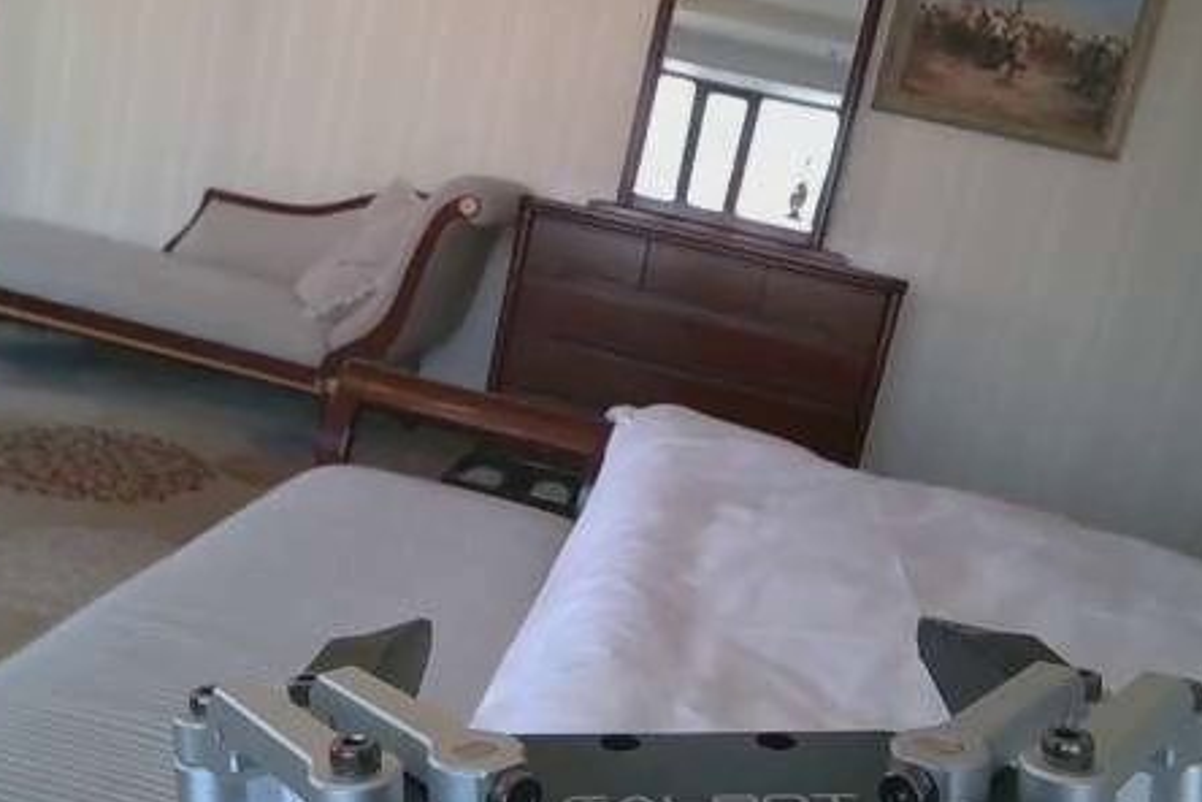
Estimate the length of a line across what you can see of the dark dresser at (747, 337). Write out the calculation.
Actual span ≈ 113.4 cm
Edge pixels: (507, 287), (884, 366)
Span in the image = √((884 - 507)² + (366 - 287)²) = 385 px
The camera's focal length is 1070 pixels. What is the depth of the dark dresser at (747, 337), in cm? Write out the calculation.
Depth = focal length × actual span / span in the image = 1070 × 113.4 / 385 = 315.2 cm
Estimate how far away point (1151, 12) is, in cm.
331.9
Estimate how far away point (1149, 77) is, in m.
3.354
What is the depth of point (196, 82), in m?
3.678
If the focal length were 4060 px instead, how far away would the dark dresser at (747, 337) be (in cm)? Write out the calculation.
Depth = focal length × actual span / span in the image = 4060 × 113.4 / 385 = 1195.9 cm
